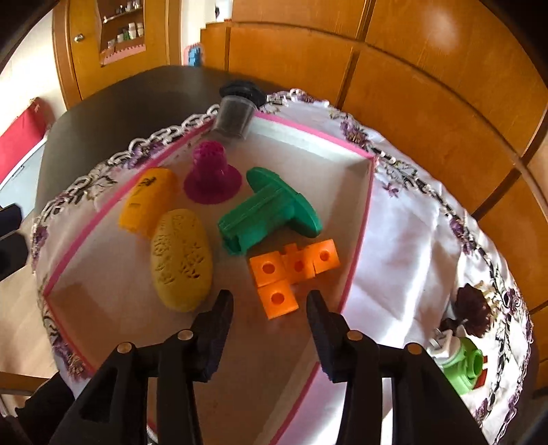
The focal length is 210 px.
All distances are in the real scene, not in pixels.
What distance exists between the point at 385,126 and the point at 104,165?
1.604 ft

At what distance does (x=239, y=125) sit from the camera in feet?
0.668

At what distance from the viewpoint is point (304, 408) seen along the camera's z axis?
10.6cm

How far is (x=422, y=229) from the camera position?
20.5 cm

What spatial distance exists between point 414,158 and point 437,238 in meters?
0.219

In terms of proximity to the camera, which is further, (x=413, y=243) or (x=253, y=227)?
(x=413, y=243)

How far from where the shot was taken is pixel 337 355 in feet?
0.228

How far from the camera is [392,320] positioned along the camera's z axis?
0.478 feet

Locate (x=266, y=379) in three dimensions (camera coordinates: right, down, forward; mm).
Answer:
(-2, 89, 113)

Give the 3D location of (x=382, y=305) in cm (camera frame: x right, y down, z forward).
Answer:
(9.5, 5.5, 15.2)

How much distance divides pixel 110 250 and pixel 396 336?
0.827ft

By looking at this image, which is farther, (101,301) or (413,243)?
(413,243)

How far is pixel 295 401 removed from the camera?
0.086 meters

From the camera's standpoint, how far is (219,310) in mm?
97

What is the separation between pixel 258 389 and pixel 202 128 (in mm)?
252

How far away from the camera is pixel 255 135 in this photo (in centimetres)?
24.7

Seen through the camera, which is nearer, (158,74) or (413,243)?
(413,243)
